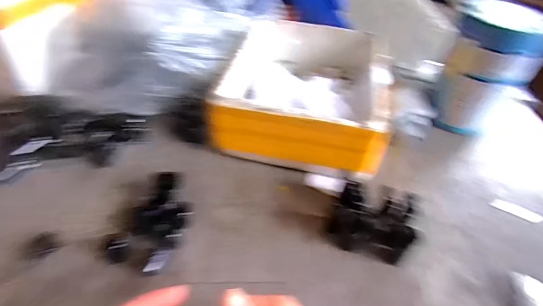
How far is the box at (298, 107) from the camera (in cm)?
55.3
